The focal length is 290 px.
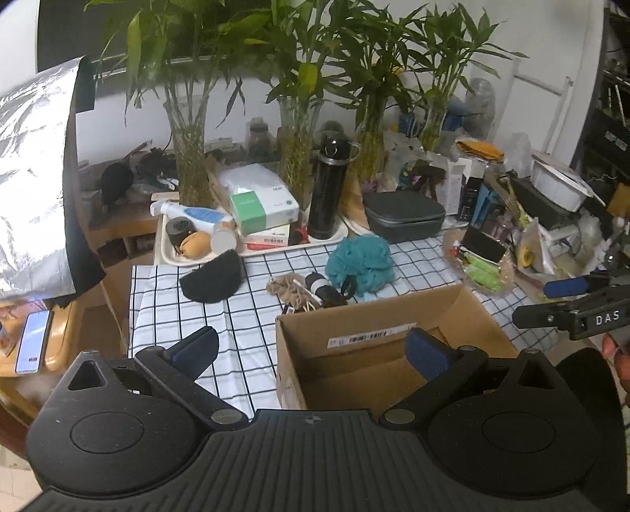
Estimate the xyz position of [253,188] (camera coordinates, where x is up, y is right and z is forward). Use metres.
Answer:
(0.169, -0.136, 0.651)

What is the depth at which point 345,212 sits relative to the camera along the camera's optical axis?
0.731m

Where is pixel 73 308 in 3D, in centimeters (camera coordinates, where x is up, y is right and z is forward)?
(-9.9, -50.6, 45.9)

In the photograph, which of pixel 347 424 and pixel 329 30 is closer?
pixel 347 424

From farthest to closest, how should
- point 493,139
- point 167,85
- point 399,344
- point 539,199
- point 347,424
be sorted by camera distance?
1. point 493,139
2. point 539,199
3. point 167,85
4. point 399,344
5. point 347,424

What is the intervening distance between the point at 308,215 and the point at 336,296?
0.933 ft

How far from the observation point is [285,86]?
22.65 inches

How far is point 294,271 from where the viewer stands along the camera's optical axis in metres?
0.588

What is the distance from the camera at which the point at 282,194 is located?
0.631 metres

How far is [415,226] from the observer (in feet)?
2.196

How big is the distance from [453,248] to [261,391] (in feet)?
1.894

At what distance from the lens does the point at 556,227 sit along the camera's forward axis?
0.666m

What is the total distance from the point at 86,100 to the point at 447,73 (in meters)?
1.017

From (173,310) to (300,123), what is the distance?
480 mm

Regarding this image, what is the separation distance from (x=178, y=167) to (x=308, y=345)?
0.518 meters

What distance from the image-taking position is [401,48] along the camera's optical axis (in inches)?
23.78

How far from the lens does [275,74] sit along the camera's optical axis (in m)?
0.571

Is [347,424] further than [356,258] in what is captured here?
No

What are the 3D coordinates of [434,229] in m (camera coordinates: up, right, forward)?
(0.084, 0.313, 0.704)

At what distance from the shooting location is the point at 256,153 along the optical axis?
98.3 centimetres

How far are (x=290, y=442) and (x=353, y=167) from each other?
61.9cm

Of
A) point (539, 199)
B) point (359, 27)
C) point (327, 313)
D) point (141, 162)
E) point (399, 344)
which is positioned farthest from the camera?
point (141, 162)

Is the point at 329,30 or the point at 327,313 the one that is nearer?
the point at 327,313
